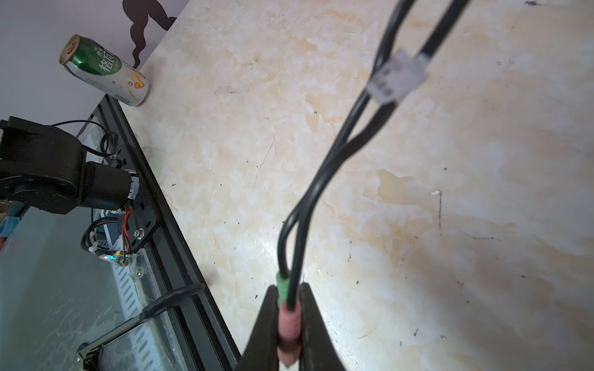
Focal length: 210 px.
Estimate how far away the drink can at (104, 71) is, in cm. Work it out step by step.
Actual span ≈ 6.1 cm
Opposite edges: (95, 86), (115, 56)
Span in pixels = sqrt((115 - 95)^2 + (86 - 56)^2) = 36 px
Depth = focal length * actual span / span in pixels = 210 * 6.1 / 36 = 35.6 cm
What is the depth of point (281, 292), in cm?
7.4
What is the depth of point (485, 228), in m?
0.158
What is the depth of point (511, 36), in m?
0.183
